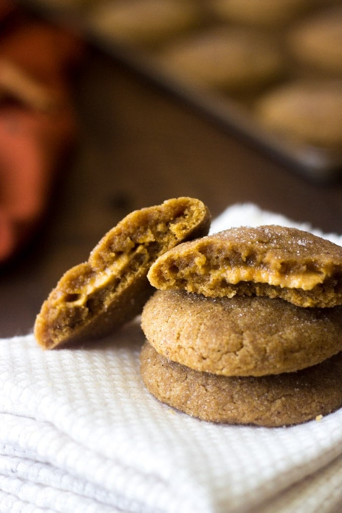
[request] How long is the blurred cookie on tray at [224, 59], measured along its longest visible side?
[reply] It's 7.6 cm long.
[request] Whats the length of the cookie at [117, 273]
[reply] It comes to about 6.9 cm.
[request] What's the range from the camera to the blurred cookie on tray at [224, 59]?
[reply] Around 56.0 cm.
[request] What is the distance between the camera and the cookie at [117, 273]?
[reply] 30.3 cm from the camera.
